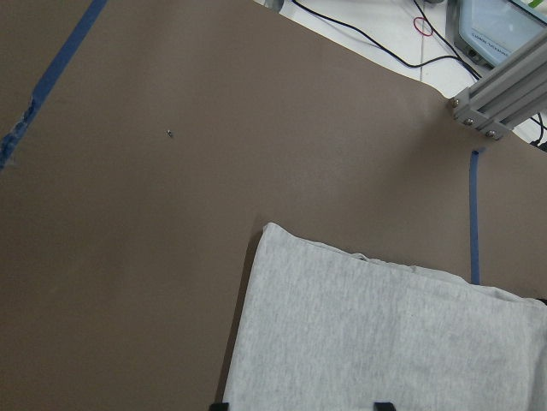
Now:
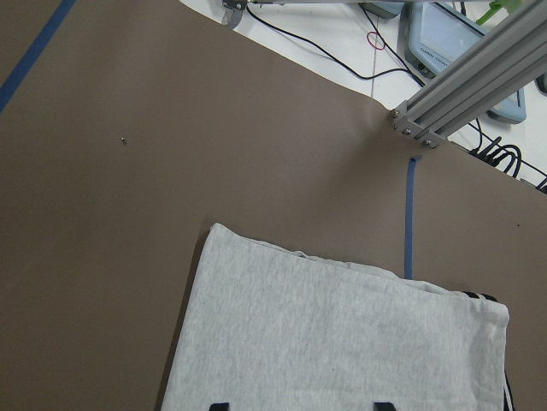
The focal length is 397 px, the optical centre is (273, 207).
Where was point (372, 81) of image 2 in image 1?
[420, 69]
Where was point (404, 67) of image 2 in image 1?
[454, 54]
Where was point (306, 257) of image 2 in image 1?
[367, 260]
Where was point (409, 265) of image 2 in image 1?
[476, 268]
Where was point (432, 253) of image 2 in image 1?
[502, 255]
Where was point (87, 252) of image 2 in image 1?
[134, 254]
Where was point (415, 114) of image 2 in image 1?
[479, 102]
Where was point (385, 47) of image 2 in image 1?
[432, 33]
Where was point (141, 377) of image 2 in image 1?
[194, 393]
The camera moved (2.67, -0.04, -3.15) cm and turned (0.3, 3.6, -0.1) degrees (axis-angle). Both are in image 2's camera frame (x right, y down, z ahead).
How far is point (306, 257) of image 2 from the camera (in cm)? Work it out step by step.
In image 1: (367, 260)
Lens distortion: small
With the camera's turn undone = (367, 260) rotated by (-0.3, -3.6, 0.1) degrees = (341, 262)
Parallax in x = 341 - 306 = 35 px
Pixels from centre = 341 - 273 = 68 px
Depth = (focal length × move right - pixels from centre × move ahead) / parallax = (397 × 2.67 - 68 × (-3.15)) / 35 = (1059.99 - (-214.2)) / 35 = 1274.19 / 35 = 36.4 cm
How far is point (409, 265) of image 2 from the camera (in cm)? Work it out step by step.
In image 1: (476, 268)
Lens distortion: small
With the camera's turn undone = (476, 268) rotated by (-0.3, -3.6, 0.1) degrees = (446, 269)
Parallax in x = 446 - 409 = 37 px
Pixels from centre = 446 - 273 = 173 px
Depth = (focal length × move right - pixels from centre × move ahead) / parallax = (397 × 2.67 - 173 × (-3.15)) / 37 = (1059.99 - (-544.95)) / 37 = 1604.94 / 37 = 43.4 cm
